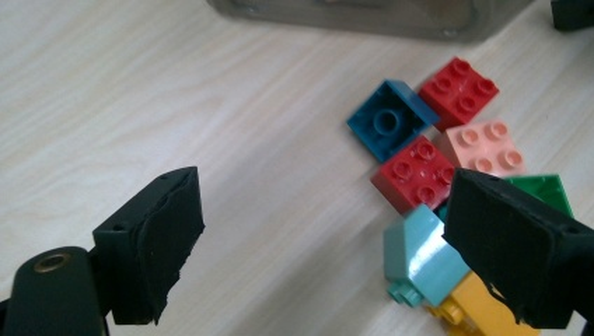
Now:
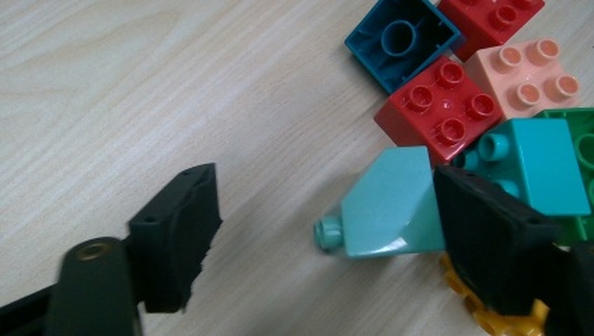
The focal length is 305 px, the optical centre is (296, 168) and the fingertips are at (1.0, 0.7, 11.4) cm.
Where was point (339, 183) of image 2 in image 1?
[345, 232]
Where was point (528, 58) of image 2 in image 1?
[485, 136]
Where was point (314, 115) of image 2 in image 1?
[324, 178]
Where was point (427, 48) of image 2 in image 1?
[408, 129]
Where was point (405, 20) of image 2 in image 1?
[390, 109]
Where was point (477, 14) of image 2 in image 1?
[446, 101]
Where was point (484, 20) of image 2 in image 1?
[452, 106]
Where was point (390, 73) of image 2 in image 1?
[381, 144]
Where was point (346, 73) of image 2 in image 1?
[348, 144]
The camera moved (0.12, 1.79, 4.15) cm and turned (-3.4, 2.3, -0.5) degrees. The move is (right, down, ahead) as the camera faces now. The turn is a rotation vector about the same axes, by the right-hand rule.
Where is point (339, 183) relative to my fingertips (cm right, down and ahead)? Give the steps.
Same point in image 1: (345, 232)
Lens distortion: small
With the camera's turn undone = (345, 232) rotated by (3.4, -2.3, 0.5) degrees = (332, 213)
Parallax in y = 213 - 183 = 30 px
Pixels from centre = 213 - 168 = 45 px
Depth = (focal length * move down - pixels from centre * move ahead) / parallax = (305 * 1.79 - 45 * 4.15) / 30 = (545.95 - 186.75) / 30 = 359.2 / 30 = 12.0 cm
Right of the camera = (x - centre x) * depth / focal length = (339 - 296) * 12.0 / 305 = 1.7 cm
Down from the camera = (y - centre y) * depth / focal length = (183 - 168) * 12.0 / 305 = 0.6 cm
From the fingertips = (right, down, depth) - fingertips = (1.7, 0.6, 12.0) - (1.0, 0.7, 11.4) = (0.7, -0.1, 0.6) cm
Between the fingers? maybe
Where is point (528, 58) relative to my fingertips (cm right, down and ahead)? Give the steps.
Same point in image 1: (485, 136)
Lens distortion: small
With the camera's turn undone = (485, 136) rotated by (3.4, -2.3, 0.5) degrees = (470, 120)
Parallax in y = 120 - 58 = 62 px
Pixels from centre = 120 - 168 = -48 px
Depth = (focal length * move down - pixels from centre * move ahead) / parallax = (305 * 1.79 - (-48) * 4.15) / 62 = (545.95 - (-199.2)) / 62 = 745.15 / 62 = 12.0 cm
Right of the camera = (x - centre x) * depth / focal length = (528 - 296) * 12.0 / 305 = 9.1 cm
Down from the camera = (y - centre y) * depth / focal length = (58 - 168) * 12.0 / 305 = -4.3 cm
From the fingertips = (right, down, depth) - fingertips = (9.1, -4.3, 12.0) - (1.0, 0.7, 11.4) = (8.1, -5.0, 0.6) cm
Between the fingers? no
